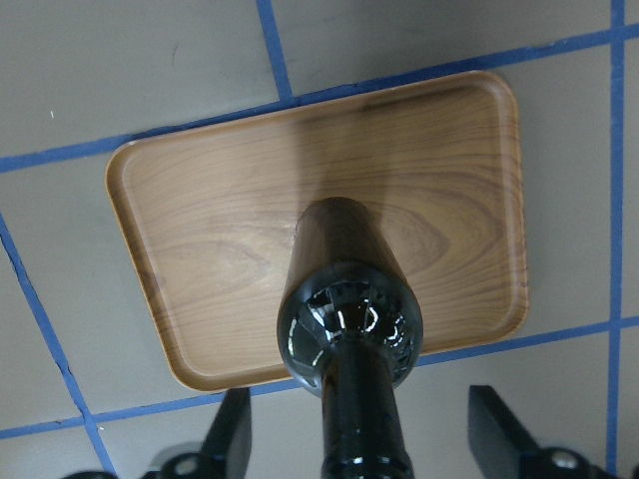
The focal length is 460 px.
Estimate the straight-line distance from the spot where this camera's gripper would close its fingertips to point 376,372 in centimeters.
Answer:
1.9

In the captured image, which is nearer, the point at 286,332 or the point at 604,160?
the point at 286,332

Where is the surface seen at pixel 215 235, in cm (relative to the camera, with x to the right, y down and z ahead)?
(-8.6, -0.5, 37.3)

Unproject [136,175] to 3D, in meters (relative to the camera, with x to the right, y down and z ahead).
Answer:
(-0.143, -0.051, 0.355)

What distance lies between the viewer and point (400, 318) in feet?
0.67

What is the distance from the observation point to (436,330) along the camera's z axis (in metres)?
0.41

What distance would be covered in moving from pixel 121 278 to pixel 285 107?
0.20m

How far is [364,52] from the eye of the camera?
332 mm

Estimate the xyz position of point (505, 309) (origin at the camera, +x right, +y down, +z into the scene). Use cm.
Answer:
(15.9, 6.0, 40.1)

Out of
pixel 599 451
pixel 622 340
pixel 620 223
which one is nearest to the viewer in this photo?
pixel 620 223

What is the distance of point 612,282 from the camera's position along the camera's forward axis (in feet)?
1.31

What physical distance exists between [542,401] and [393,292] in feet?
1.04

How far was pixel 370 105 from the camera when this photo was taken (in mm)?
343

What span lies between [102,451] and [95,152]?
0.943 ft

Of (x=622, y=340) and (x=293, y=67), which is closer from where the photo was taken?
(x=293, y=67)

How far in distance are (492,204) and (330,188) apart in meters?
0.13

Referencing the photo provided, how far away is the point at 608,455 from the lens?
18.17 inches

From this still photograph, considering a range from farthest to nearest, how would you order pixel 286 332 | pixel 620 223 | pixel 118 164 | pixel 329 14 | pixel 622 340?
pixel 622 340
pixel 620 223
pixel 118 164
pixel 329 14
pixel 286 332

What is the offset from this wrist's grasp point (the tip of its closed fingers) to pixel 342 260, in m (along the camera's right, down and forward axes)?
(-0.003, -0.048, 0.060)

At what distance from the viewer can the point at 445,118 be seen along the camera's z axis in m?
0.35

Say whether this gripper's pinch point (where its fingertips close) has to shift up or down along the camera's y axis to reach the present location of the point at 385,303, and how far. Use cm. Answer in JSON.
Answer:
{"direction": "up", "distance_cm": 3.0}

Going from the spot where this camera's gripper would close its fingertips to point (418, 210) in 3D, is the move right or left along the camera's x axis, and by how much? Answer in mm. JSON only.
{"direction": "right", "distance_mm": 65}

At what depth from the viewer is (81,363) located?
410mm

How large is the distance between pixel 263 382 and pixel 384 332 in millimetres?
242

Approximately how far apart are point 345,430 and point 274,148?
0.801 feet

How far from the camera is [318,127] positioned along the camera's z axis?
1.142 ft

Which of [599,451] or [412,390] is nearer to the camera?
[412,390]
